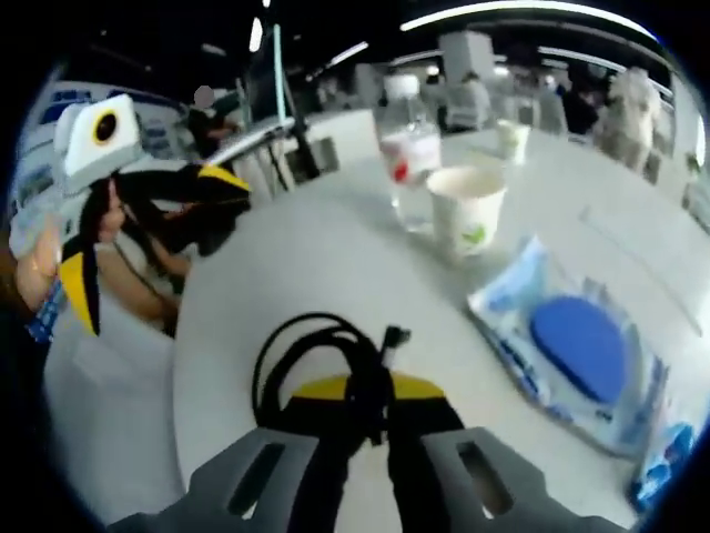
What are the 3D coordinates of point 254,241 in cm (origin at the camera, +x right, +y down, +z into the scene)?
(-18.1, -4.9, 35.4)

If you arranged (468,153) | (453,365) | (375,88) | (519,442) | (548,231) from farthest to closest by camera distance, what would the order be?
1. (375,88)
2. (468,153)
3. (548,231)
4. (453,365)
5. (519,442)

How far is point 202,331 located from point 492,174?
361mm

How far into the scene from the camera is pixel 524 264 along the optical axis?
0.174 metres

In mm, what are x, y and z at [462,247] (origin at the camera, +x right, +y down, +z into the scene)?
(87, -22, 200)

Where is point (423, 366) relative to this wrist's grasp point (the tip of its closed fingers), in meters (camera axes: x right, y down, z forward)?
(0.031, 0.015, 0.032)

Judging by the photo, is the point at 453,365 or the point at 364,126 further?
the point at 364,126

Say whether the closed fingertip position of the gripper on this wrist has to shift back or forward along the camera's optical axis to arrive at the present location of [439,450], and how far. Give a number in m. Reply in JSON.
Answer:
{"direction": "back", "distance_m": 0.079}

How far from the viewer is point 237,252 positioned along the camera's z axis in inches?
13.49

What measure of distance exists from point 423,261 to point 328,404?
0.186 meters

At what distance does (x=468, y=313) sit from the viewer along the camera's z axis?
0.598 ft

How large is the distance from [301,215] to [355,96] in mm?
4886

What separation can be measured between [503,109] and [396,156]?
3.213m

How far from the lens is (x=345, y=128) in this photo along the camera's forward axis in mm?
1577

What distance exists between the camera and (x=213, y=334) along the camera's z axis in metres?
0.226

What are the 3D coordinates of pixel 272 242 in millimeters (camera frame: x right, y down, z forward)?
(-140, -44, 336)

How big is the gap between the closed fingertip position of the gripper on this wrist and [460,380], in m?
0.063

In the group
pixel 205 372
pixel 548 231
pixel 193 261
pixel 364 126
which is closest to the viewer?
pixel 205 372

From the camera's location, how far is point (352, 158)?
175.1 centimetres

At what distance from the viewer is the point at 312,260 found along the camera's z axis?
0.281 meters

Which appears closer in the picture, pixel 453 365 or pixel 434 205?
pixel 453 365

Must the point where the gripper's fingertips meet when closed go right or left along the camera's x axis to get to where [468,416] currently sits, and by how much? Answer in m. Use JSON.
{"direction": "right", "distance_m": 0.057}

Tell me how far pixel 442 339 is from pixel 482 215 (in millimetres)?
104

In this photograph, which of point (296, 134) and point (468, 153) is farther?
point (296, 134)

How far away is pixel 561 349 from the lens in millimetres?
123

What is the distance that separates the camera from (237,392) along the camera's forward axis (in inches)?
6.69

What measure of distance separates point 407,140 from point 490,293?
0.156 meters
